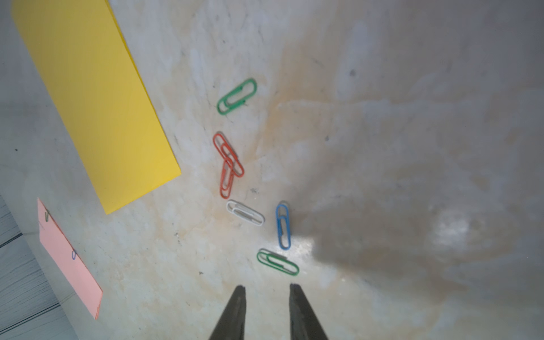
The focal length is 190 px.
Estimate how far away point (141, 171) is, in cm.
16.2
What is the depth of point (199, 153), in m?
0.12
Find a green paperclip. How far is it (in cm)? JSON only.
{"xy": [277, 262], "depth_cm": 12.1}
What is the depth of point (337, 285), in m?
0.11
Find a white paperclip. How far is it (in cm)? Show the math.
Pixel: (245, 212)
Edge pixels: (226, 203), (263, 222)
Span in the image = sqrt((263 - 226)^2 + (222 - 203)^2) = 42 px
Real span: about 2.8 cm
Depth = focal length * real span / span in the image = 190 * 2.8 / 42 = 12.7 cm
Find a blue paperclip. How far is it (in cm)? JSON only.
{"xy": [283, 227], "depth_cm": 11.1}
